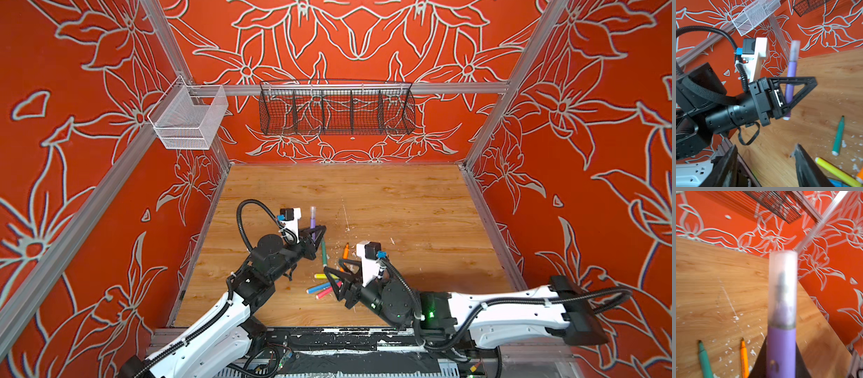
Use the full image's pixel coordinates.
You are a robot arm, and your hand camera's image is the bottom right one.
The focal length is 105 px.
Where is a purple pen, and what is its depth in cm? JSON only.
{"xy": [781, 352], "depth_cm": 4.8}
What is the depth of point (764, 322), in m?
0.386
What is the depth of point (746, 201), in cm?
47.4
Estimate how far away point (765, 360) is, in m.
0.064
